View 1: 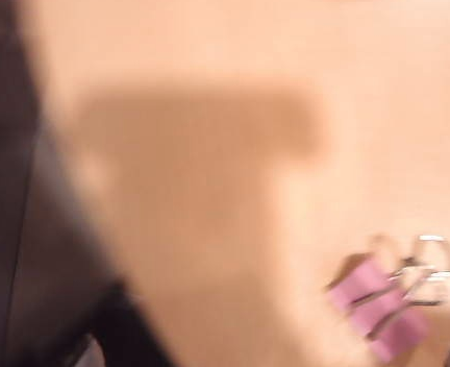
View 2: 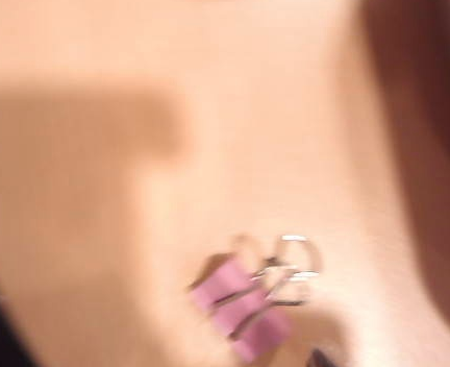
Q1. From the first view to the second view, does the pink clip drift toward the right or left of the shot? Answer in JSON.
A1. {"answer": "left"}

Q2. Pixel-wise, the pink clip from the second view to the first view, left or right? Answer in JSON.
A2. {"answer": "right"}

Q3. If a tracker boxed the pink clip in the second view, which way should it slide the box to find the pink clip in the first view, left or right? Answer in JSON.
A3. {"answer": "right"}

